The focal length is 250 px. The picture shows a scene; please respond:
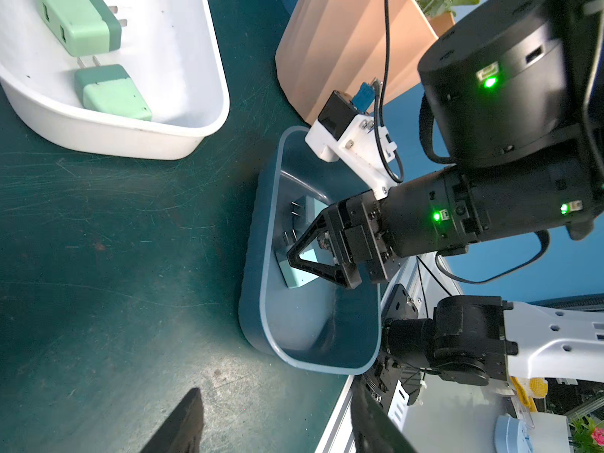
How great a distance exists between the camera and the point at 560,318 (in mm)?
277

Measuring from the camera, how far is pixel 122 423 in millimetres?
166

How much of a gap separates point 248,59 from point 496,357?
447 millimetres

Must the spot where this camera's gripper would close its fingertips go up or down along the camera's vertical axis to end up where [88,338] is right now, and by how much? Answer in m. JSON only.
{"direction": "down", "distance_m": 0.020}

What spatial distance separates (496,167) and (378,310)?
0.182 metres

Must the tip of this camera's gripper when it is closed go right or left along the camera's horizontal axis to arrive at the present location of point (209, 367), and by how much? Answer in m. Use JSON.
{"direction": "left", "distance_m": 0.075}

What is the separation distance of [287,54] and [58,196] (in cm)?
29.4

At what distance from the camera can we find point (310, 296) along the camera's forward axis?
1.025 feet

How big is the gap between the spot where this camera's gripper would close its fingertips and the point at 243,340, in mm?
168

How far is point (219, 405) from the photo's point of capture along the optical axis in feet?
0.699

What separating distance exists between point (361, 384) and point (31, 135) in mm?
407

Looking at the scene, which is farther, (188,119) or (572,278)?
(572,278)

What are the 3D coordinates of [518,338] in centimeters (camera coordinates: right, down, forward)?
(22.1, 10.9, 27.8)

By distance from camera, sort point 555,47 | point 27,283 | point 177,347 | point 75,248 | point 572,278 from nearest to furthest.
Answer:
point 555,47, point 27,283, point 75,248, point 177,347, point 572,278

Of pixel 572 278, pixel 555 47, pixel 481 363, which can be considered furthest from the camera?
pixel 572 278

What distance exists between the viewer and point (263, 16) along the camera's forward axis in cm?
40.3

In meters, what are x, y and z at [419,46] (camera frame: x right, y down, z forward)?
(0.118, -0.172, 0.283)

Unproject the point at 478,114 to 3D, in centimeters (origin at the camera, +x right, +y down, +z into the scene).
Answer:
(8.4, -5.0, 13.4)

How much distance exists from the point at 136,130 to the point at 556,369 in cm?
41.9

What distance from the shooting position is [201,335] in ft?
0.715

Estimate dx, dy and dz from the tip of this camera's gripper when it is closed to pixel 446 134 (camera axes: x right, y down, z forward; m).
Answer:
(0.089, -0.103, 0.061)

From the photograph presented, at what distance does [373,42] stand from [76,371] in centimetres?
37.6

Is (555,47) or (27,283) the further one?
(27,283)

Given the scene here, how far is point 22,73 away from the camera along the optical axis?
0.595 ft

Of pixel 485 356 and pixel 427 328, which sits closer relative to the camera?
pixel 485 356

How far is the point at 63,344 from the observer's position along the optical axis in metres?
0.156

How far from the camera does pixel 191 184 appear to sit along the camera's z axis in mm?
250
